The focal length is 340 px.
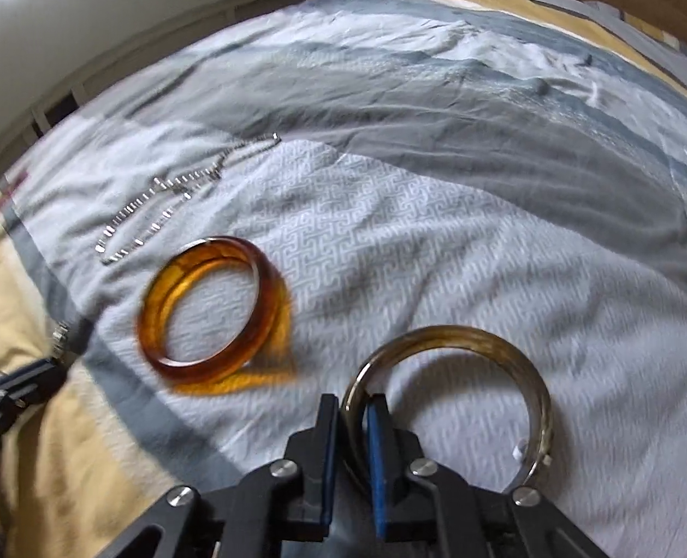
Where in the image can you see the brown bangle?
(468, 340)

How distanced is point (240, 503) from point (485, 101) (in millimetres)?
320

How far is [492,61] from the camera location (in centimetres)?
33.4

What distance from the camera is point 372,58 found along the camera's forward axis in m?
0.344

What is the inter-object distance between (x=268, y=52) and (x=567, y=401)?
1.756 feet

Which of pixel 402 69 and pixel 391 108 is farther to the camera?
pixel 402 69

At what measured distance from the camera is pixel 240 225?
0.589 feet

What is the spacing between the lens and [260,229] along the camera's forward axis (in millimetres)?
176

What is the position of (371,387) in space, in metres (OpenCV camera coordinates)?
(0.010, 0.038, 0.114)

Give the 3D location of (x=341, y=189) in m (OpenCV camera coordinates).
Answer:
(-0.001, -0.051, 0.187)

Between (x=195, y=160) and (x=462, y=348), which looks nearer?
(x=462, y=348)

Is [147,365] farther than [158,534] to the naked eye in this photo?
Yes

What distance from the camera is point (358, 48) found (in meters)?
0.380

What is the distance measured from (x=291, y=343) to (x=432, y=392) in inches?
2.32

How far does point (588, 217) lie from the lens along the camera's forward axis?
0.530 feet

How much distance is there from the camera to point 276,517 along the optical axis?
0.059 meters

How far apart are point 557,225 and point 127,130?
0.435m

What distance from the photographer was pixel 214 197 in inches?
7.90
